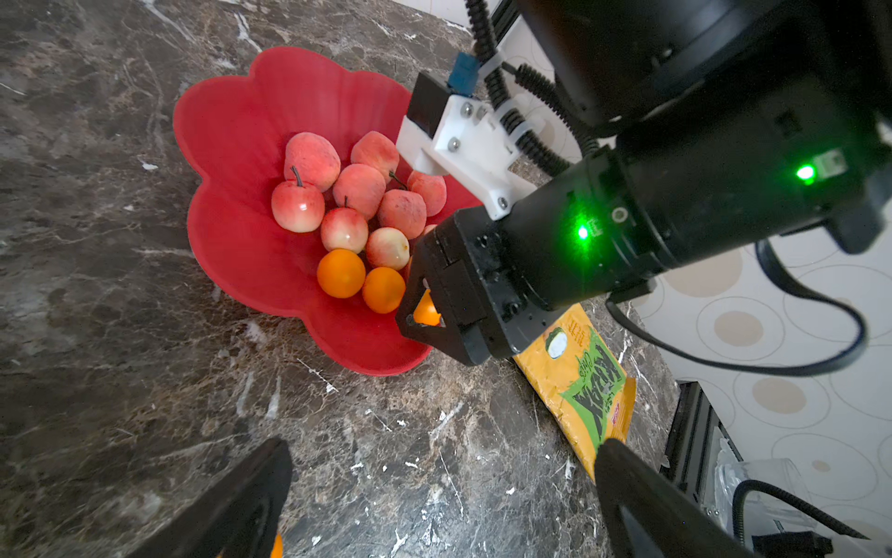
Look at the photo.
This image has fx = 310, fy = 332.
Please report the offset of the peaches from the fingertips as a signed x, y, z triple in centimetres along the camera axes x forward, y right, z up.
(14.9, -6.4, 11.6)
